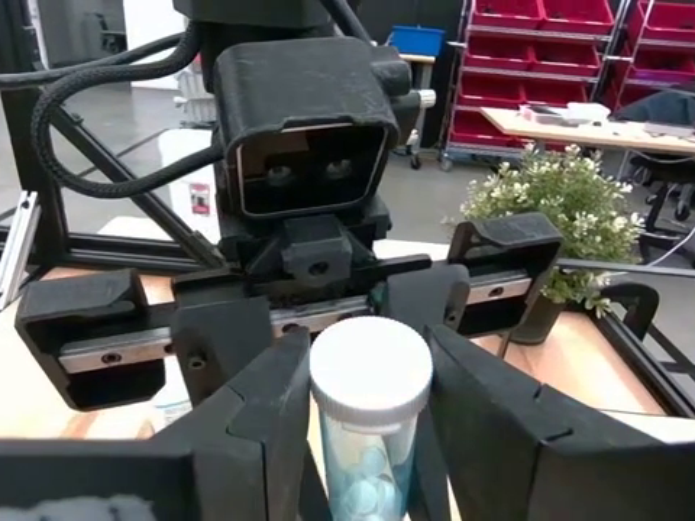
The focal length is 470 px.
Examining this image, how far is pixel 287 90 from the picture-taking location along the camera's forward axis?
0.13m

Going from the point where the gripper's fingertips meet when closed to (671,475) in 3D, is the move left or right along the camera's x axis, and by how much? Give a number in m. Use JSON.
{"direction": "right", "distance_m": 0.023}

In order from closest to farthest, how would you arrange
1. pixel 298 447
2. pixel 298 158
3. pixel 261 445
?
pixel 261 445 < pixel 298 447 < pixel 298 158

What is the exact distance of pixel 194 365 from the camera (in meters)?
0.14

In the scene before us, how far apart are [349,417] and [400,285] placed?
6.4cm

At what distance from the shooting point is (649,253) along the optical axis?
2.76 meters

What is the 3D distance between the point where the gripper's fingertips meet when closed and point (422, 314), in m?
0.05

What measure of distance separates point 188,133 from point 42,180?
185.9 centimetres

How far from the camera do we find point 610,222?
45.1 cm

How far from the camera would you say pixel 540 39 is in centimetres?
353.8

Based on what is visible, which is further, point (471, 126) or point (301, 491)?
point (471, 126)

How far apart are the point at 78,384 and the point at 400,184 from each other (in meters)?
3.50

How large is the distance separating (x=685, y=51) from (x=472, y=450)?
4.49 meters

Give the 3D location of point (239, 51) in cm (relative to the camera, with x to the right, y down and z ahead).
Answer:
(-3.1, -5.9, 13.1)

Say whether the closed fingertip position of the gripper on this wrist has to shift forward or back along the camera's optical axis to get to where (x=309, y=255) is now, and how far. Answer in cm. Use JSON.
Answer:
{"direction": "forward", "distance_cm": 4.1}

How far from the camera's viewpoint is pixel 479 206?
499mm

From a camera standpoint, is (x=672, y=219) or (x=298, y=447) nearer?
(x=298, y=447)

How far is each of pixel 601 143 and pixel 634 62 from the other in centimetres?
189.2

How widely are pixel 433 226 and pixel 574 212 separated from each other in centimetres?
243.1

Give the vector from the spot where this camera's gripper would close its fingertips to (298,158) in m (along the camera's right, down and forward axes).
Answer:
(-0.018, -0.049, 0.027)

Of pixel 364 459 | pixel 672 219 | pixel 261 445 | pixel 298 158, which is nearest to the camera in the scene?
pixel 261 445

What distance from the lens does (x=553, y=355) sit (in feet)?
1.79

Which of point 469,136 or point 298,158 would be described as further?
point 469,136

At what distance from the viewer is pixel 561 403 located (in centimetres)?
6.9

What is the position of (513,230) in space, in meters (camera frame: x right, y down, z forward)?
(0.060, -0.011, 0.173)

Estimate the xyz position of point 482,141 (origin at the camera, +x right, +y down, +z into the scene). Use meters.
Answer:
(1.057, -0.939, 3.750)

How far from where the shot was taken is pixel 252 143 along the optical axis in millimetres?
125
